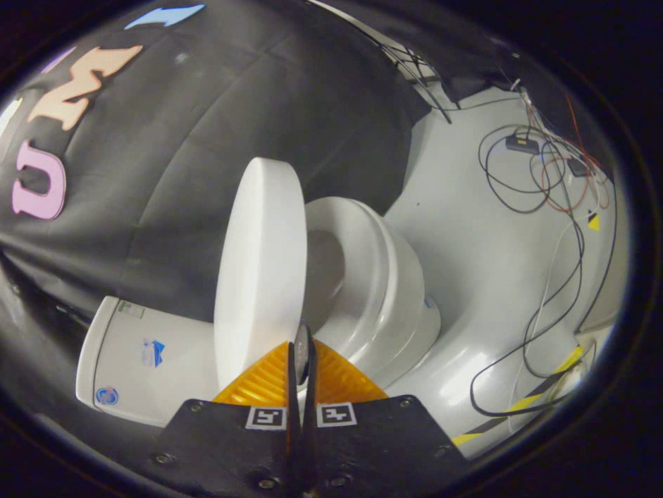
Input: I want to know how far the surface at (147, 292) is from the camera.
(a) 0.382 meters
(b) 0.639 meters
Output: b
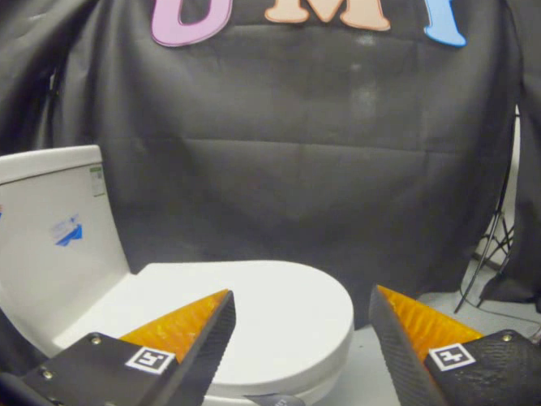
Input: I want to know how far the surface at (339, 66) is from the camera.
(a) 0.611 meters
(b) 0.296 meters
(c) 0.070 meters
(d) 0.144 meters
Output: a
